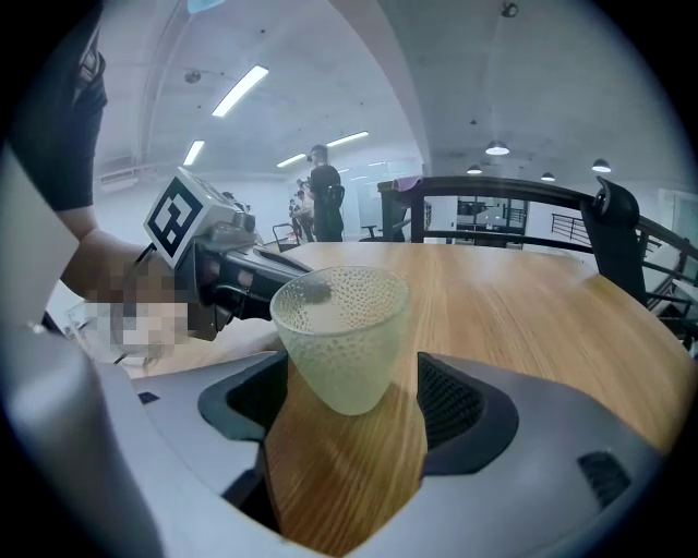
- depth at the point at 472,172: 172 in
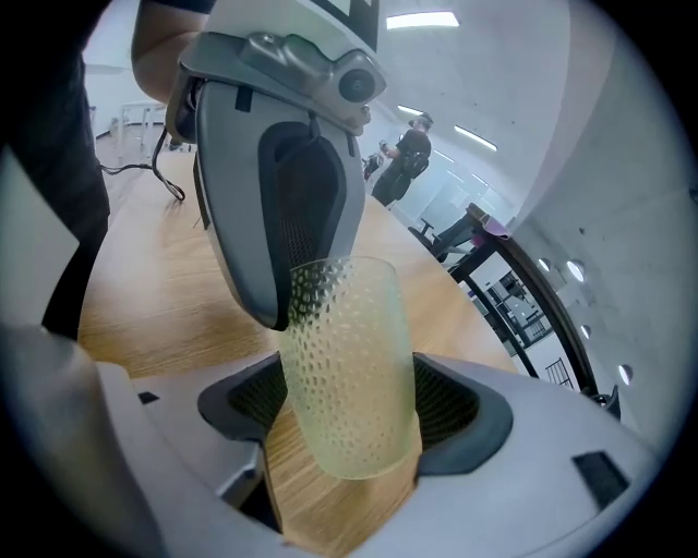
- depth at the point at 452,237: 26 in
